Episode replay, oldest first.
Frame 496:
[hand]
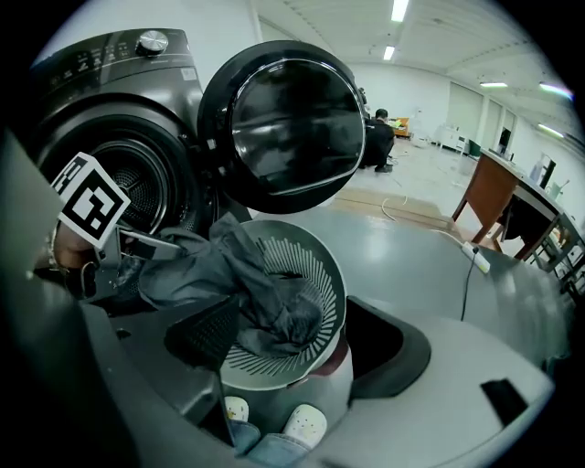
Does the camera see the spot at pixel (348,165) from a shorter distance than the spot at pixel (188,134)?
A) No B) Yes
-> A
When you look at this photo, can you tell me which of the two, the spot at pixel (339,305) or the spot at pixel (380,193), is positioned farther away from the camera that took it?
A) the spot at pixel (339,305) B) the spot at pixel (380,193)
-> B
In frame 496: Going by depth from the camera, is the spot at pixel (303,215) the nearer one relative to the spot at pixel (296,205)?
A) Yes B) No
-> B
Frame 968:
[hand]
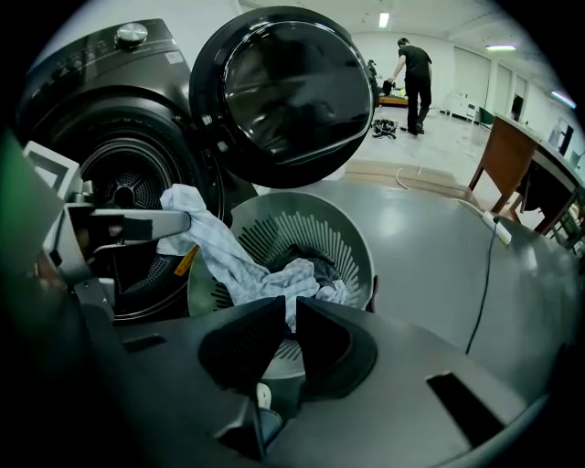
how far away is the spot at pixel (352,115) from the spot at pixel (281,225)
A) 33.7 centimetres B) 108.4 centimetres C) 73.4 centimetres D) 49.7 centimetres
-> A
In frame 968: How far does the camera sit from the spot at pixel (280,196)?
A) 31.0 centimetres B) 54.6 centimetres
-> A
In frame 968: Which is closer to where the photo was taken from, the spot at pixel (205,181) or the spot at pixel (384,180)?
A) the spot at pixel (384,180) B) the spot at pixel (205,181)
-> B
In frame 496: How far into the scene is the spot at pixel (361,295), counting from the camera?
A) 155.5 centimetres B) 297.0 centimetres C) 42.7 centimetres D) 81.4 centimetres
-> C
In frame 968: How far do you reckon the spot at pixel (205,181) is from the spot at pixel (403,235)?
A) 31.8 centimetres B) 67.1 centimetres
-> B
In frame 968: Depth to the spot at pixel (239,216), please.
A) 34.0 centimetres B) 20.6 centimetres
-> A
